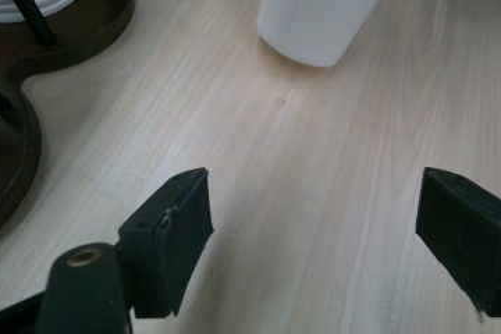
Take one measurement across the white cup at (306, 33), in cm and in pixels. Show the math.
Actual size: about 5.2 cm
Edges: (260, 33), (355, 33)
Apparent size = 355 - 260 = 95 px
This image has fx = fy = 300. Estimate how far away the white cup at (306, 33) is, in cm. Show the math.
Depth = focal length * actual size / apparent size = 300 * 5.2 / 95 = 16.4 cm
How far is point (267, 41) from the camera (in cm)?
17.1
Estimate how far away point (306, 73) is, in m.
0.186
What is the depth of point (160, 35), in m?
0.170
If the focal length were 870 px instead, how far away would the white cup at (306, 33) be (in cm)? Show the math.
Depth = focal length * actual size / apparent size = 870 * 5.2 / 95 = 47.6 cm
